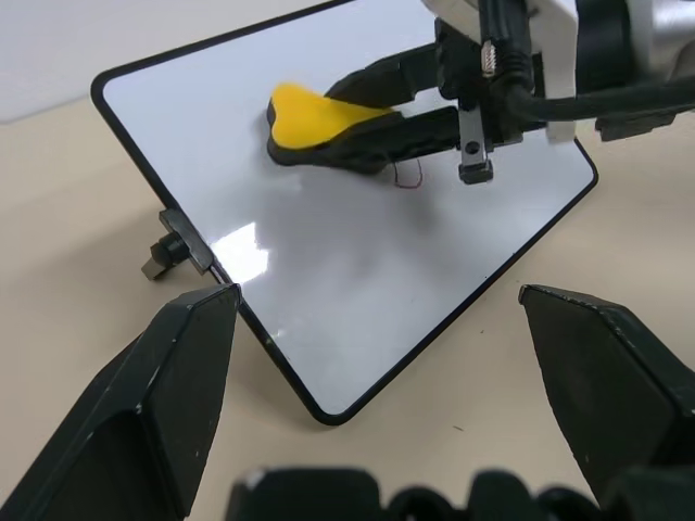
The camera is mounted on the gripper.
The spot at (317, 354): less than 40 centimetres from camera?
A) Yes
B) No

A

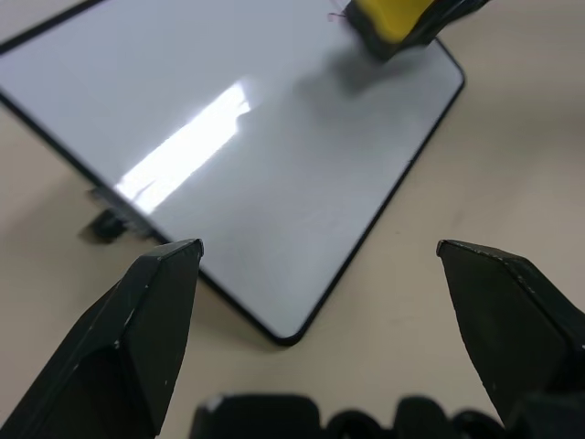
The spot at (344, 216): less than 40 centimetres from camera?
A) No
B) Yes

B

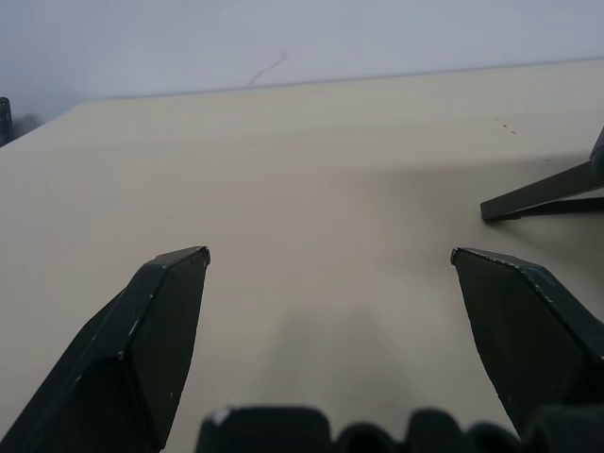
The spot at (277, 85): less than 30 centimetres from camera?
A) No
B) Yes

A

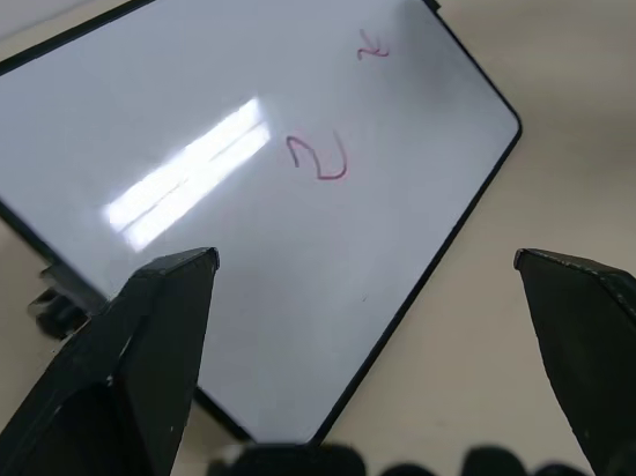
The spot at (549, 317): less than 20 centimetres from camera?
A) Yes
B) No

A

